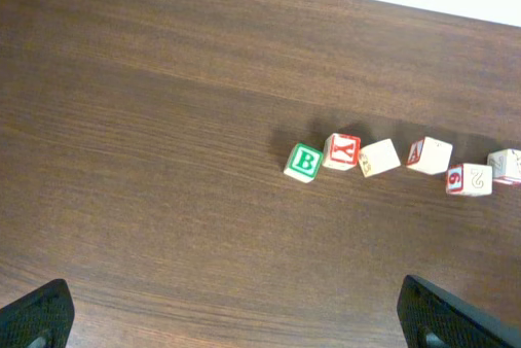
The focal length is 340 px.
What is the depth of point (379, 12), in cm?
41.0
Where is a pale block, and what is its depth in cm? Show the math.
Position in the image: (377, 155)
Edges: (372, 144), (383, 171)
Span in the image = sqrt((383 - 372)**2 + (171 - 144)**2) = 29 px
Actual span ~ 3.0 cm
Depth = focal length * actual span / span in the image = 340 * 3.0 / 29 = 35.2 cm
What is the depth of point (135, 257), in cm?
36.3
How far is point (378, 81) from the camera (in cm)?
39.7
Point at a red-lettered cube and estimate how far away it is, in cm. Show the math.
Position in the image: (341, 145)
Edges: (323, 149), (358, 155)
Span in the image = sqrt((358 - 323)**2 + (155 - 149)**2) = 36 px
Actual span ~ 3.6 cm
Depth = focal length * actual span / span in the image = 340 * 3.6 / 36 = 34.0 cm
